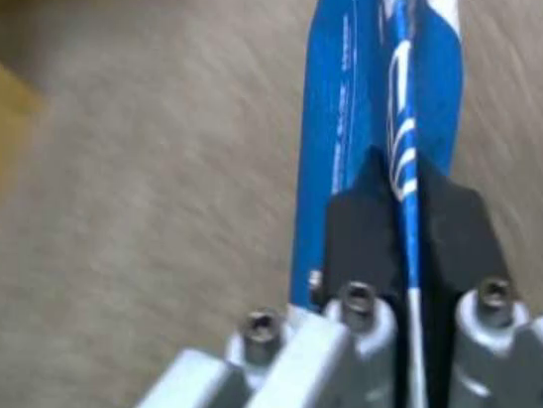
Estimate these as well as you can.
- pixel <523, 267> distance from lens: 172 millimetres
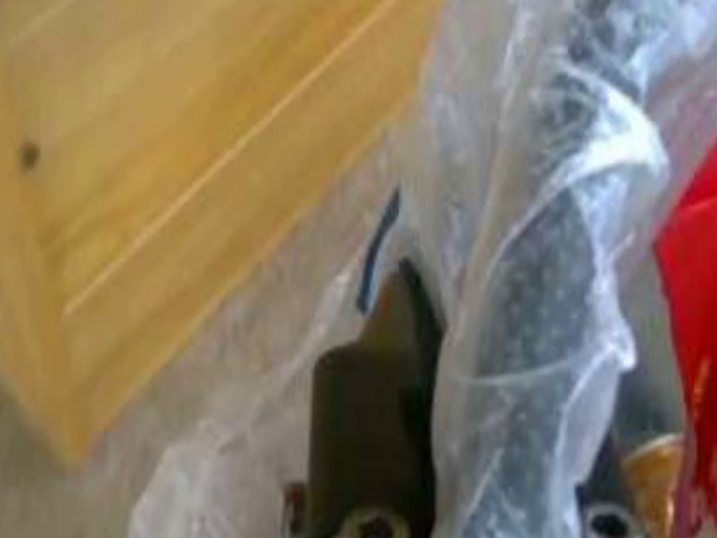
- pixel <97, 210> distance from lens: 405 millimetres
